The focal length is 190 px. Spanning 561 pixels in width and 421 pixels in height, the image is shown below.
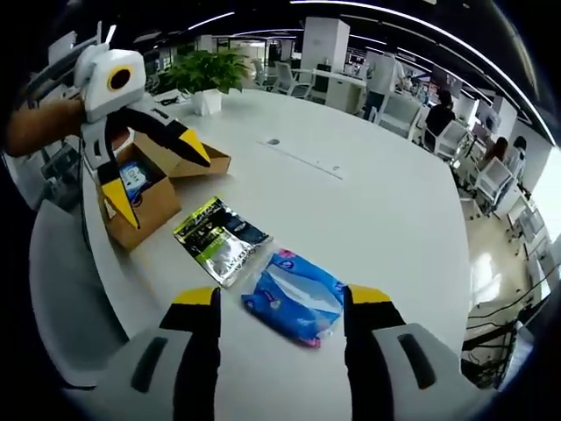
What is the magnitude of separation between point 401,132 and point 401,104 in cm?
31.3

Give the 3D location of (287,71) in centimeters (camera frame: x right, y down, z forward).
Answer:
(8.6, -209.4, 228.5)

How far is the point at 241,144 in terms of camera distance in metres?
0.551

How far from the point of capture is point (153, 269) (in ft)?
0.851

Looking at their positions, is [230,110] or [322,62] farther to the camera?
[322,62]

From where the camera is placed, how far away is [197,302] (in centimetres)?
8.3

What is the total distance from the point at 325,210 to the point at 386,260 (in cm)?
16.4

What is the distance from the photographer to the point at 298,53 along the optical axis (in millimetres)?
4457

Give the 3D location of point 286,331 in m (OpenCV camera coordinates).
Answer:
(0.006, 0.168, 0.209)

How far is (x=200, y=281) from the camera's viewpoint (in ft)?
0.852

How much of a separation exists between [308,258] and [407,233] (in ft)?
0.801

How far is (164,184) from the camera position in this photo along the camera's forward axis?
288mm

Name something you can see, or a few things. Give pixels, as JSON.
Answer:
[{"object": "shoe box", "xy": [140, 189]}]

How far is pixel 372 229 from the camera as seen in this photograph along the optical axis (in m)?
0.353

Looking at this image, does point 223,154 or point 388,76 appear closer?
point 223,154

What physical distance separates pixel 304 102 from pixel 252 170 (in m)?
0.742

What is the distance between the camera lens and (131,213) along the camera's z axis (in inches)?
4.63

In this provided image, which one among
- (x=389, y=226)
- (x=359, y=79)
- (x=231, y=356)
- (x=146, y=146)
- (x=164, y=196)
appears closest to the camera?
(x=231, y=356)
